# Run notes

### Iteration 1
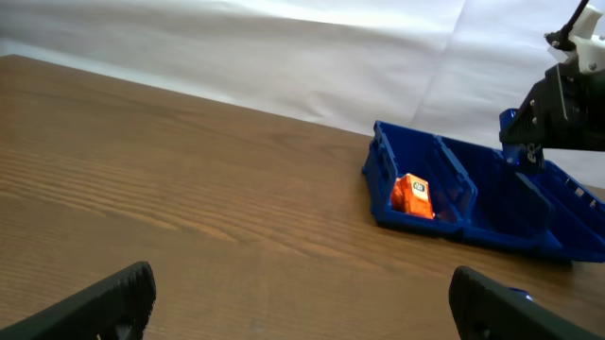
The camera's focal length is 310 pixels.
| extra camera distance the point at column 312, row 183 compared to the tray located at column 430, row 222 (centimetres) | 7.2 |
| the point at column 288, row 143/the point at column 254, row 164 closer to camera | point at column 254, row 164 |
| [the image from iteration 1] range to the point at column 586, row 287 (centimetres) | 37.5 |

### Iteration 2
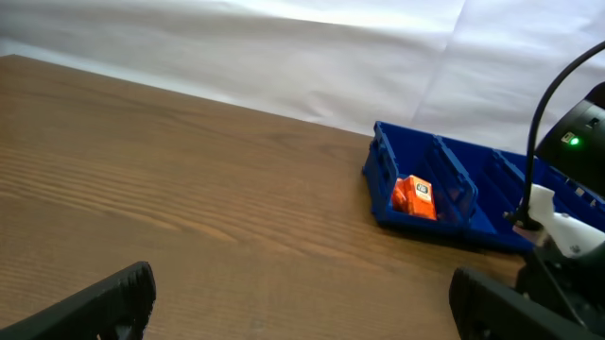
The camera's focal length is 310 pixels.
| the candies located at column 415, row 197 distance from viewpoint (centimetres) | 38.3 |
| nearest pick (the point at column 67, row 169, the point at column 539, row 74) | point at column 67, row 169 |
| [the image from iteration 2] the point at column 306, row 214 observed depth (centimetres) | 38.1 |
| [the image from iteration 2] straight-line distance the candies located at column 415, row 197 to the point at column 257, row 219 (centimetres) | 19.7 |
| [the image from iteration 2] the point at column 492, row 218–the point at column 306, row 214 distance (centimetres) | 27.9 |
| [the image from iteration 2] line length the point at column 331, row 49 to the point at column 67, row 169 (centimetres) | 43.1 |
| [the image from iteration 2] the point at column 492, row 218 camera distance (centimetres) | 44.1 |
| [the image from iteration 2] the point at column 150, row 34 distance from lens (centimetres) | 55.7 |
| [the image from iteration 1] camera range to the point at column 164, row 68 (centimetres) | 58.7 |
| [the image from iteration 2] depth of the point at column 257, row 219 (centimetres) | 35.7 |
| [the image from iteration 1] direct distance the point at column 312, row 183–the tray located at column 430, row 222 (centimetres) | 16.2 |
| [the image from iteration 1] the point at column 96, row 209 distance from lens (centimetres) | 31.8 |
